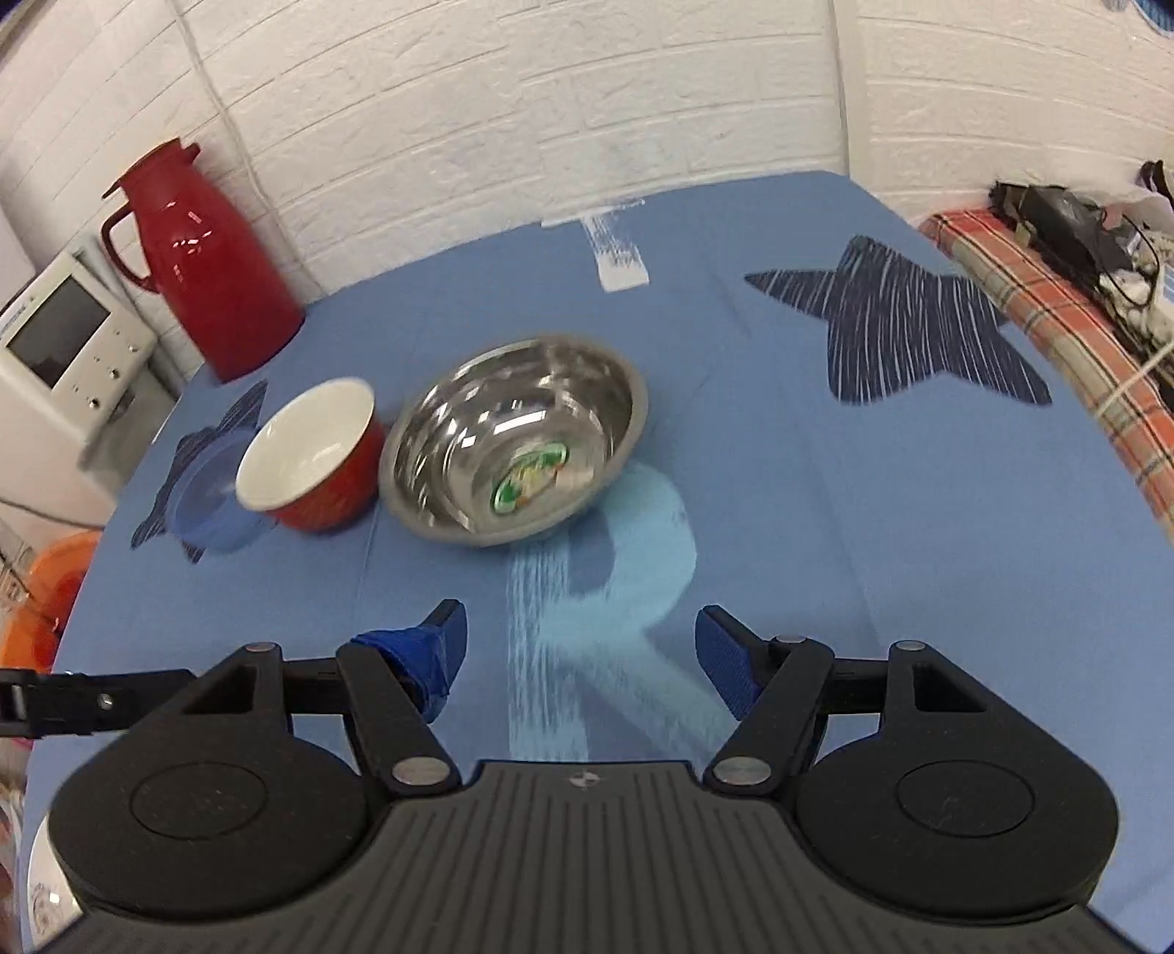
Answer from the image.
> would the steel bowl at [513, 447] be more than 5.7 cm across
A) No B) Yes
B
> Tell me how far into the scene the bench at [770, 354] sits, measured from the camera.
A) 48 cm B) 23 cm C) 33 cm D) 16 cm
C
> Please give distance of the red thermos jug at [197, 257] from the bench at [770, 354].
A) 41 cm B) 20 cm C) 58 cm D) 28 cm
C
